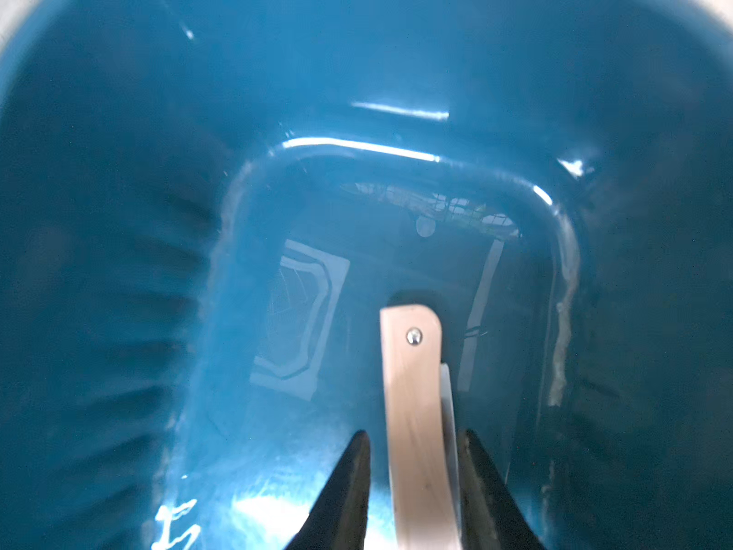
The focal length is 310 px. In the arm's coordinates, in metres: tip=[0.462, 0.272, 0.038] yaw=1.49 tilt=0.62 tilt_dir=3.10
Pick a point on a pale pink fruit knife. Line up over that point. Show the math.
Pale pink fruit knife: at (413, 404)
Going straight down, the gripper lands at: (412, 450)
Gap right in the picture ≈ 0.001 m
Gap up in the picture ≈ 0.014 m
Picture right, in the arm's axes = (cos(yaw), sin(yaw)) = (cos(1.49), sin(1.49)) = (0.081, 0.997)
Picture up, in the arm's axes = (-sin(yaw), cos(yaw)) = (-0.997, 0.081)
Move = gap right × picture right + gap up × picture up = 0.001 × (0.081, 0.997) + 0.014 × (-0.997, 0.081) = (-0.014, 0.002) m
Goal = tip + move = (0.462, 0.272) + (-0.014, 0.002) = (0.448, 0.274) m
Distance to move = √((-0.014)² + 0.002²) = 0.014 m
Lined up to begin with (within 0.02 m)? 0.014 < 0.02, so yes
